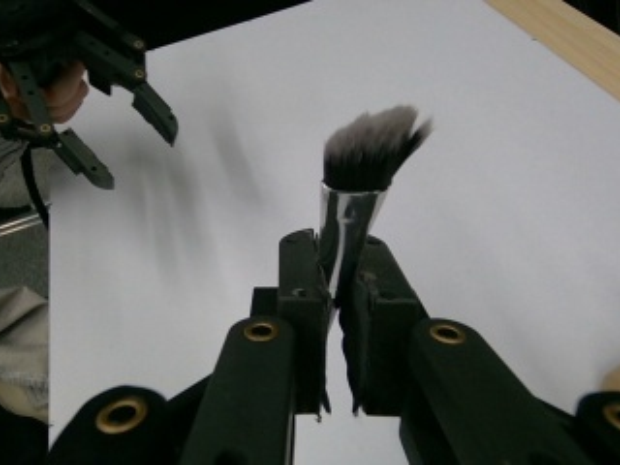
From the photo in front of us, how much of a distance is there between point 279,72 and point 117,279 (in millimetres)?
273

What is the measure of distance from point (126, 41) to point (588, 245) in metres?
0.346

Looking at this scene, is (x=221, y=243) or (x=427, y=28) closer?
(x=221, y=243)

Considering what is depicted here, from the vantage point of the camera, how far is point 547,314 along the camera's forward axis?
0.277 meters

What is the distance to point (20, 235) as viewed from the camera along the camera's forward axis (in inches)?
50.14

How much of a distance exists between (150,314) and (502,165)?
300mm

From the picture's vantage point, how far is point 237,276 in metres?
0.316

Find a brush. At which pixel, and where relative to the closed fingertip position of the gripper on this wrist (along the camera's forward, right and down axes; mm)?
(371, 148), offset (-44, 7, -20)

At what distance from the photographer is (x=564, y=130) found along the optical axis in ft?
1.193

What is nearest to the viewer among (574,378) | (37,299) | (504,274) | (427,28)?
(574,378)

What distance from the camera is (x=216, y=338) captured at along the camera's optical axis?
28.9cm

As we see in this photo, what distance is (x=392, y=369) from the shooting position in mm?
77

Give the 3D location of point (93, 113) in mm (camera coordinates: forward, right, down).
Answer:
(445, -236, -130)

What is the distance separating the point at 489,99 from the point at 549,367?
9.63 inches

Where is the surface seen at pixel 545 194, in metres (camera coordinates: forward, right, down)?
(0.329, 0.178, -0.029)

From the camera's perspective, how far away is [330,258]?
85 millimetres

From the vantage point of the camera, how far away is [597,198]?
12.69 inches

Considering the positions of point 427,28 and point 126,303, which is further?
point 427,28
